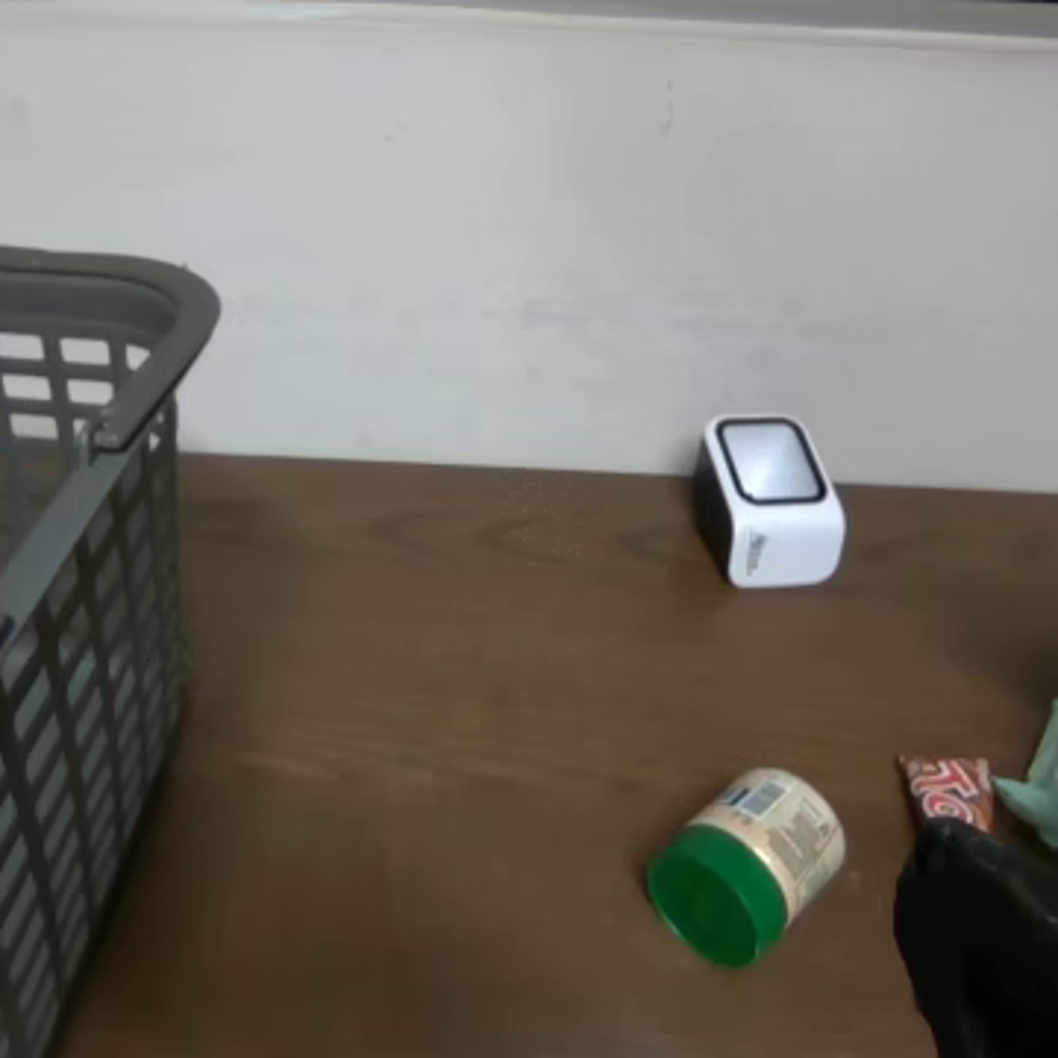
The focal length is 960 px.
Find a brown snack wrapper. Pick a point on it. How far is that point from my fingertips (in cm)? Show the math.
Where the fingertips would meet: pixel (429, 868), depth ≈ 9.5 cm
Brown snack wrapper: pixel (950, 783), depth ≈ 56.3 cm
Forward = object depth - fingertip depth = 56.3 - 9.5 = 46.8 cm
Right of the fingertips ≈ 30.5 cm
Down from the fingertips ≈ 11.7 cm
Distance = √(forward² + right² + down²) = √(46.8² + 30.5² + 11.7²) = 57.1 cm
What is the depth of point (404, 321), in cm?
76.3
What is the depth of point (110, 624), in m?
0.382
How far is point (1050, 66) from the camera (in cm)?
64.4
